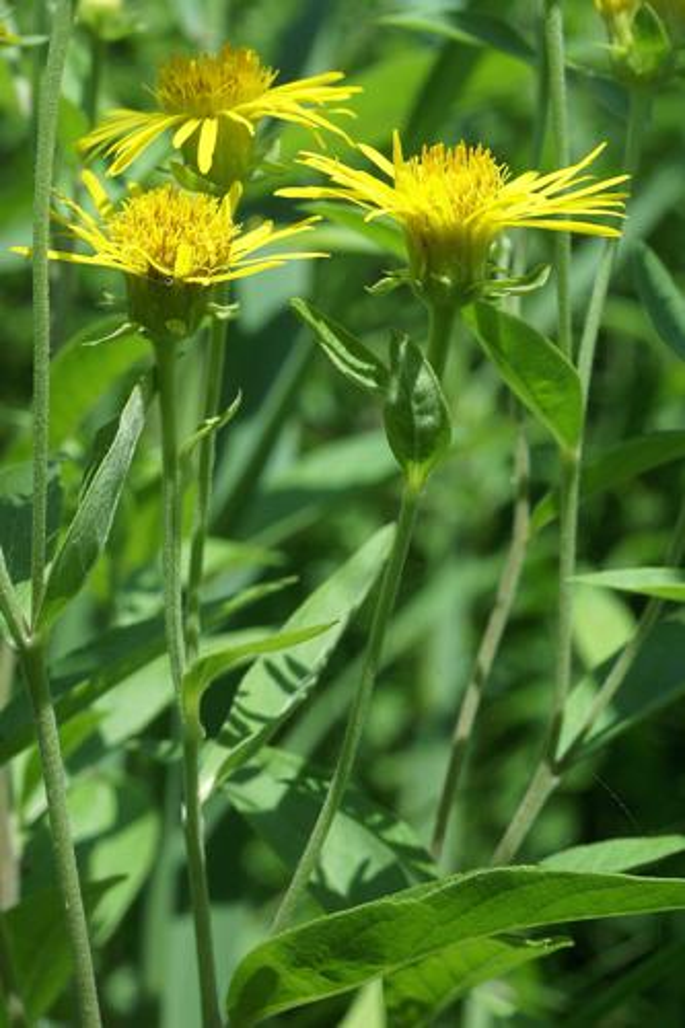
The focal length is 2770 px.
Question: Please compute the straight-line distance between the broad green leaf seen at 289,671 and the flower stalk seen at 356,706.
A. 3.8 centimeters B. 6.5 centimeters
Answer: A

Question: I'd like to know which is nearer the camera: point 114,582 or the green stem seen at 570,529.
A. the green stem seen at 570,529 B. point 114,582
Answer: A

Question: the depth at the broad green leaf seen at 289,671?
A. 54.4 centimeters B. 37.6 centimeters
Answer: B

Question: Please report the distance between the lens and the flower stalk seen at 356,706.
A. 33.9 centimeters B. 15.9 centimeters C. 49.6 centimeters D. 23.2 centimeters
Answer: A

